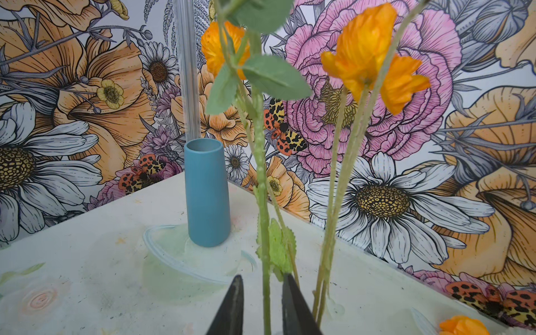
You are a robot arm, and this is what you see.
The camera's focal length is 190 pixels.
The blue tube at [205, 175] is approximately 8.1 cm in width.
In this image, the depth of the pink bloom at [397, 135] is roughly 37.4 cm.
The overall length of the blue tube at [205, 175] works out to 22.1 cm.
